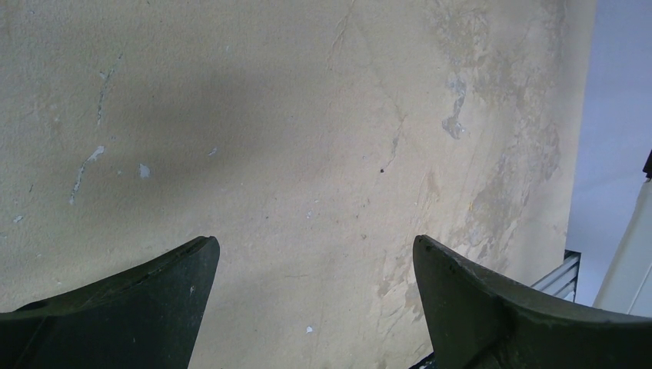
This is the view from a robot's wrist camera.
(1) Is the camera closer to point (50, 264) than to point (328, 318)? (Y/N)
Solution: Y.
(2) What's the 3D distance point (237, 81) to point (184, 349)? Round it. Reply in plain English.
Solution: That's roughly 14 cm.
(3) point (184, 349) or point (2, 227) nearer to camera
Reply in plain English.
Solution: It's point (184, 349).
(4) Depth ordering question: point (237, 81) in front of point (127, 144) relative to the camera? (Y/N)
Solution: N.
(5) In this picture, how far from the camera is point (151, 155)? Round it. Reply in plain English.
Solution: Around 17 cm.
